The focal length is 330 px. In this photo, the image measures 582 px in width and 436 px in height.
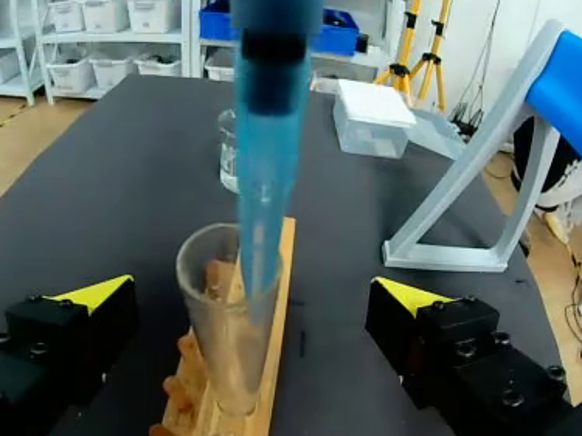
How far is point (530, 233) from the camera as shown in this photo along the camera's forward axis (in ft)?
5.201

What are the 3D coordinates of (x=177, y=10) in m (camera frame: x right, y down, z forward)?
(-0.637, -1.185, 1.525)

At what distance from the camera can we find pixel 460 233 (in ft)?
1.240

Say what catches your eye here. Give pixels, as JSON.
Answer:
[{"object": "clear test tube", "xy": [230, 342]}]

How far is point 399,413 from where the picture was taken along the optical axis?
222 mm

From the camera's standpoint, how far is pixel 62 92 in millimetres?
1787

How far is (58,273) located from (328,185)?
1.076 feet

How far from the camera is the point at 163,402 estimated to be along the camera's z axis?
0.674 feet

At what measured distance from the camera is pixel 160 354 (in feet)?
0.766

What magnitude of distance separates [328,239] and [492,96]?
2.609 metres

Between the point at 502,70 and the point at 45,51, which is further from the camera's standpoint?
the point at 502,70

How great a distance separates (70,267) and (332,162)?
13.94 inches

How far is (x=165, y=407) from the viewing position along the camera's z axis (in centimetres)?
20.3

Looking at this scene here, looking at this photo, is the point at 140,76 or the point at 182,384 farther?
the point at 140,76

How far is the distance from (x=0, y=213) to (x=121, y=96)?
1.076ft

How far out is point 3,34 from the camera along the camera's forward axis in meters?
1.605

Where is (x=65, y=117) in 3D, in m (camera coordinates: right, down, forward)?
(-1.516, -0.637, 1.756)

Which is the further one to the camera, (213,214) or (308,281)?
(213,214)
